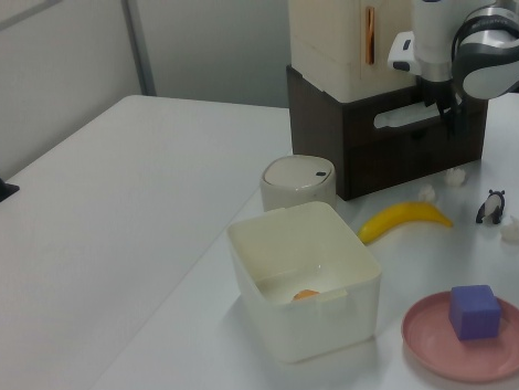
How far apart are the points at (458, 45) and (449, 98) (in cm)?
12.9
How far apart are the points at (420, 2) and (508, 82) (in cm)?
18.0
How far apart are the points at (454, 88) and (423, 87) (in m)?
0.054
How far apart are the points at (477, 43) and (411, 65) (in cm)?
17.5
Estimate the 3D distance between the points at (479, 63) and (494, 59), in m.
0.021
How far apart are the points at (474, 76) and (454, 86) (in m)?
0.189
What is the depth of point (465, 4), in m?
1.013
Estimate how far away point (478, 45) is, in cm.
98.8
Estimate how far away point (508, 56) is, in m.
0.964
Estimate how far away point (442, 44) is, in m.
1.069
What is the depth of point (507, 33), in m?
0.988
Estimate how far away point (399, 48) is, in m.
1.161
